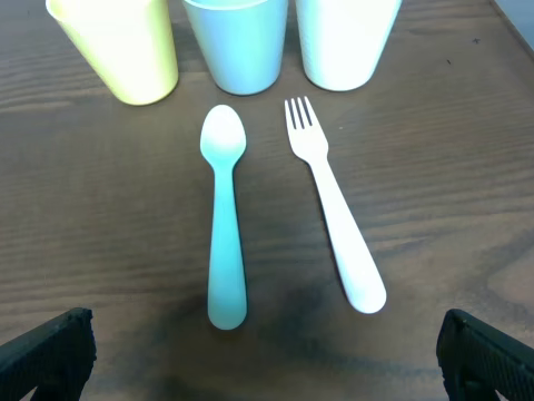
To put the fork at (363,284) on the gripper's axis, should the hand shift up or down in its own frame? Move the gripper down.
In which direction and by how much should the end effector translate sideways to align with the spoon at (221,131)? For the spoon: 0.028 meters left.
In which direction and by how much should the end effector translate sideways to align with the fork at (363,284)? For the fork: 0.059 meters right.
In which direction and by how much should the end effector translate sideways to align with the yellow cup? For the yellow cup: 0.090 meters left.
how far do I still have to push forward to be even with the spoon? The spoon: 0.189 meters.
